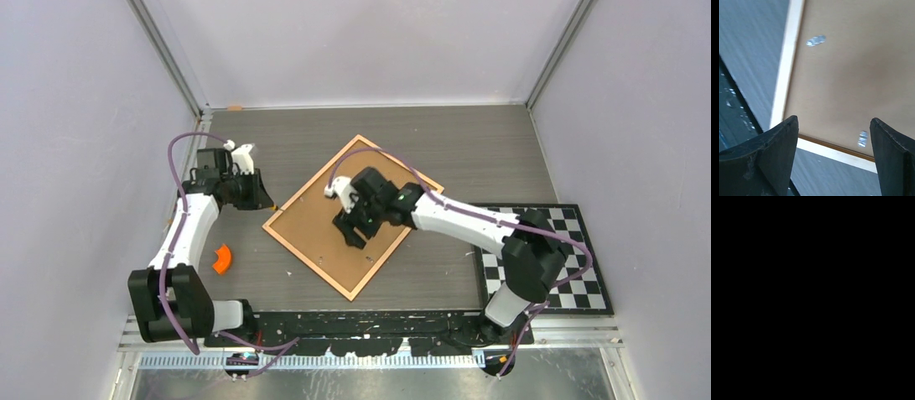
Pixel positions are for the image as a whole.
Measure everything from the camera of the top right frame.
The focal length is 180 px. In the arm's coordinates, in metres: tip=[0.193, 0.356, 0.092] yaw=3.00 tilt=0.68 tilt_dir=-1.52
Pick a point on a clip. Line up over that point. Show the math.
Clip: pixel (862, 139)
Spot straight below the gripper: (844, 101)
Gap right in the image ≈ 0.024 m
Gap up in the image ≈ -0.051 m
Image right, in the arm's axes = (cos(yaw), sin(yaw)) = (cos(3.00), sin(3.00)) = (-0.990, 0.141)
Image up, in the arm's axes = (-sin(yaw), cos(yaw)) = (-0.141, -0.990)
Move = gap right * image right + gap up * image up = 0.024 * (-0.990, 0.141) + (-0.051) * (-0.141, -0.990) = (-0.017, 0.054) m
Target = tip + move = (0.193, 0.356) + (-0.017, 0.054) = (0.176, 0.410) m
Distance to move = sqrt((-0.017)^2 + 0.054^2) = 0.057 m
Lined up to begin with (within 0.02 m)? 0.057 >= 0.02, so no
